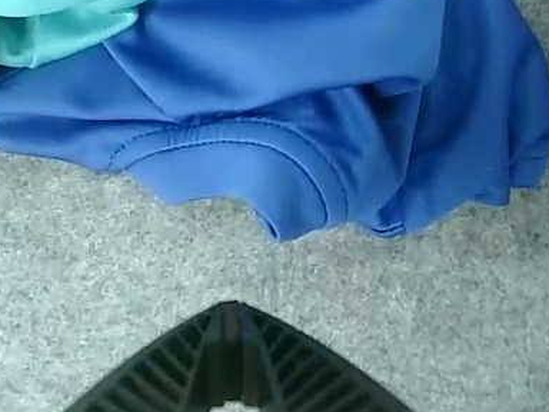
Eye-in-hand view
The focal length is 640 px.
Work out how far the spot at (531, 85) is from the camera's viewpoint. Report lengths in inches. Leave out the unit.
7.8
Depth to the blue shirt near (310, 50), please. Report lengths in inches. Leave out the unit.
7.1
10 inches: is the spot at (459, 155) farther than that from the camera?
no
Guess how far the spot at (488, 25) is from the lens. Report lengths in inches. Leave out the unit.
7.8
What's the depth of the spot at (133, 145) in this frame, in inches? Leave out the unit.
8.7
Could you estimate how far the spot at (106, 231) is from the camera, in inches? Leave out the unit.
9.4
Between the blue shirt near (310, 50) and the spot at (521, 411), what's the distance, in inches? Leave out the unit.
5.7
